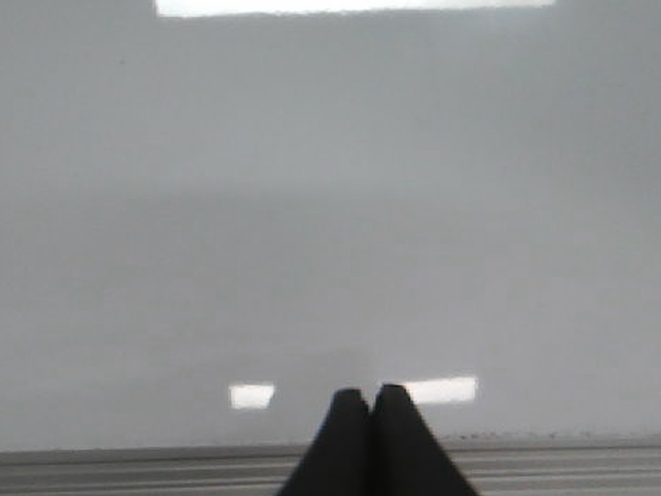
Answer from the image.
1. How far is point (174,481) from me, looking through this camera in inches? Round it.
approximately 7 in
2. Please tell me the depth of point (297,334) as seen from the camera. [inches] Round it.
approximately 7 in
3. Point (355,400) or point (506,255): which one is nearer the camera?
point (355,400)
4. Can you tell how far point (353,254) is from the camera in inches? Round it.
approximately 7 in
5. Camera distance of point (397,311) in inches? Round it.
approximately 7 in
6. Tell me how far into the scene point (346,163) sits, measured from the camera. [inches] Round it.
approximately 7 in
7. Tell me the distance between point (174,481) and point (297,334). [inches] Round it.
approximately 2 in
